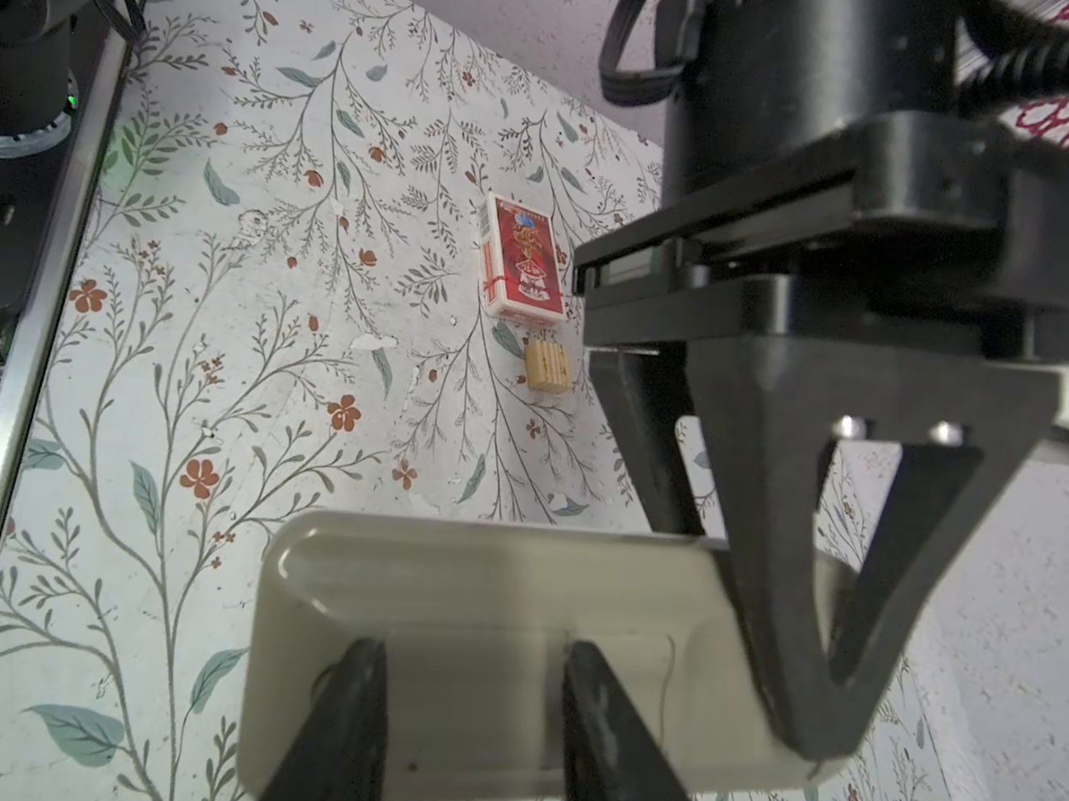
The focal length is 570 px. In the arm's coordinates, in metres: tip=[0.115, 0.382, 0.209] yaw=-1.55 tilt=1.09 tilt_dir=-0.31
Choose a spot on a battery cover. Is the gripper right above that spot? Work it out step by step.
Battery cover: pixel (477, 687)
Where the gripper would land: (466, 674)
Offset right in the image ~ 0.003 m
Offset up in the image ~ -0.002 m
Image right, in the arm's axes = (cos(yaw), sin(yaw)) = (cos(-1.55), sin(-1.55)) = (0.021, -1.000)
Image up, in the arm's axes = (-sin(yaw), cos(yaw)) = (1.000, 0.021)
Move = offset right * image right + offset up * image up = 0.003 * (0.021, -1.000) + (-0.002) * (1.000, 0.021) = (-0.002, -0.003) m
New position = tip + move = (0.115, 0.382) + (-0.002, -0.003) = (0.113, 0.379) m
Length of the move = sqrt((-0.002)**2 + (-0.003)**2) = 0.004 m
Lined up (within 0.02 m)? 0.004 < 0.02, so yes
